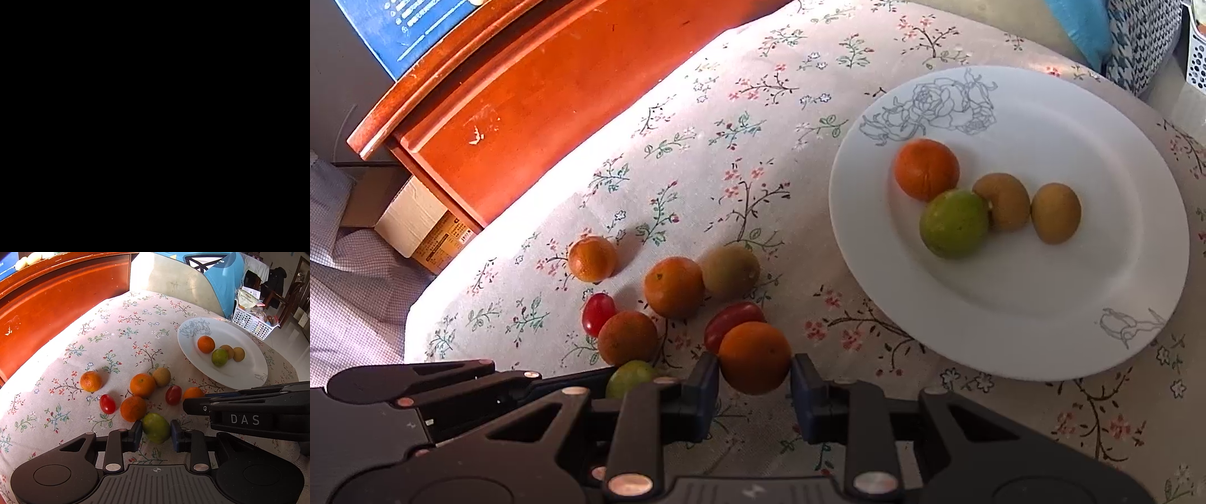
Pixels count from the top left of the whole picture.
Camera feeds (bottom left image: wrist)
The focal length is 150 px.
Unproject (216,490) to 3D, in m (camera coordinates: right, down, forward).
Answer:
(0.024, 0.042, 0.041)

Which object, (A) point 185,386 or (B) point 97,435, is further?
(A) point 185,386

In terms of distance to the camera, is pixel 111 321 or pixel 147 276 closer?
pixel 111 321

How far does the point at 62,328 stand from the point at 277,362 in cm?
54.4

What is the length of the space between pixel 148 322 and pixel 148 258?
0.241 m

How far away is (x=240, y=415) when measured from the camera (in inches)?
3.03

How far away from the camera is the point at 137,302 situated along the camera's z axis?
0.372 m

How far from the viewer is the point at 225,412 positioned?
8.7 cm

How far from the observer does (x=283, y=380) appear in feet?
0.866

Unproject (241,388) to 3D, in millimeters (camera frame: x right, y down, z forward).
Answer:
(138, 15, 211)

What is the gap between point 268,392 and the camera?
4.85 inches

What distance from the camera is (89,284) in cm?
28.3

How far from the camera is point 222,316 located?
0.377 m

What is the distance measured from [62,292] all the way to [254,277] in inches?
104.46

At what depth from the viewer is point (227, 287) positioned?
12.10 inches

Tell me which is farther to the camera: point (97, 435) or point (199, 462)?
point (97, 435)

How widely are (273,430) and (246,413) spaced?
0.020m
